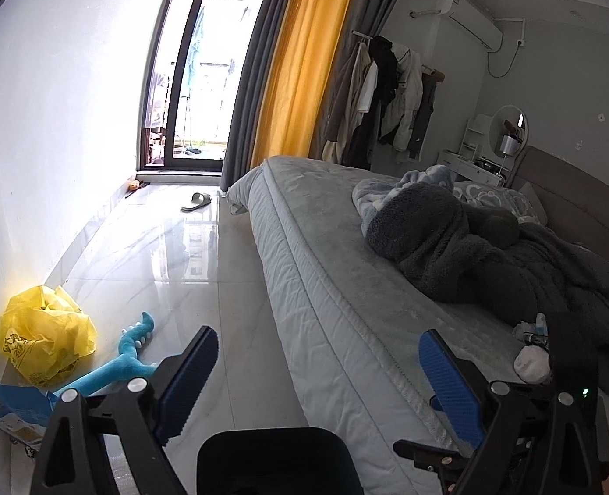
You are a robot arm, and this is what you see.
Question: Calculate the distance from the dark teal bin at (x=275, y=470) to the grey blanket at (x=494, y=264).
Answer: The distance is about 0.60 metres.

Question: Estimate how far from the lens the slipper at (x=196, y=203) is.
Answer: The camera is 1.58 metres from the slipper at (x=196, y=203).

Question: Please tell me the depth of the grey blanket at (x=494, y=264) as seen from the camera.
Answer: I'd estimate 0.38 metres.

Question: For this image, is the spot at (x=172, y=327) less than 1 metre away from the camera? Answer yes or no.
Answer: Yes.

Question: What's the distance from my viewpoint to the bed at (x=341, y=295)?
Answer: Somewhere near 0.42 metres.

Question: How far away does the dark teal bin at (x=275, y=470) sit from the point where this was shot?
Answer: About 0.43 metres.

